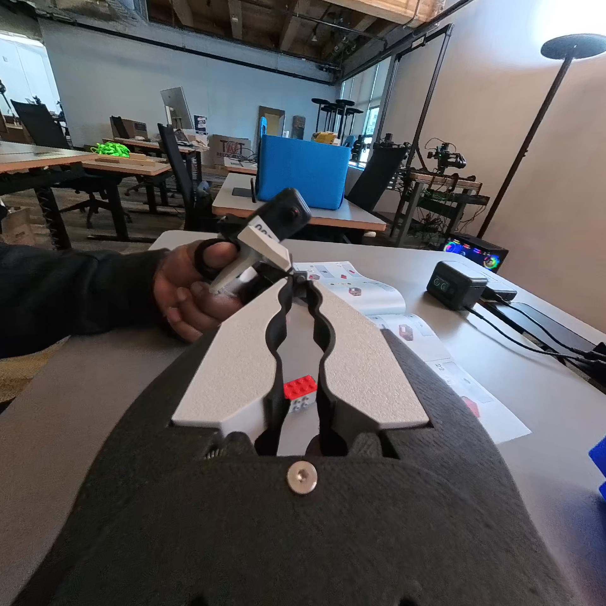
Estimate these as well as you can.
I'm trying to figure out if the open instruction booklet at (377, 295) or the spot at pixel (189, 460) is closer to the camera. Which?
The spot at pixel (189, 460) is nearer.

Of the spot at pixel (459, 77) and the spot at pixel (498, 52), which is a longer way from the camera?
I'd go with the spot at pixel (459, 77).

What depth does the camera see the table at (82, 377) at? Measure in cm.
Depth: 21.9 cm.

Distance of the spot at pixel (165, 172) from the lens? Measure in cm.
Somewhere near 265.1 cm.

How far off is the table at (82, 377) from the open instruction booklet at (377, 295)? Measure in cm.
Looks like 34.9 cm.

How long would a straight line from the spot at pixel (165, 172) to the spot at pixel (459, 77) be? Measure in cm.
374.4 cm or so.

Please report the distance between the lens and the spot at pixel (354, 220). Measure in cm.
112.0 cm, roughly.

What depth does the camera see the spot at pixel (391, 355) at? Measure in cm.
Estimated at 8.5 cm.

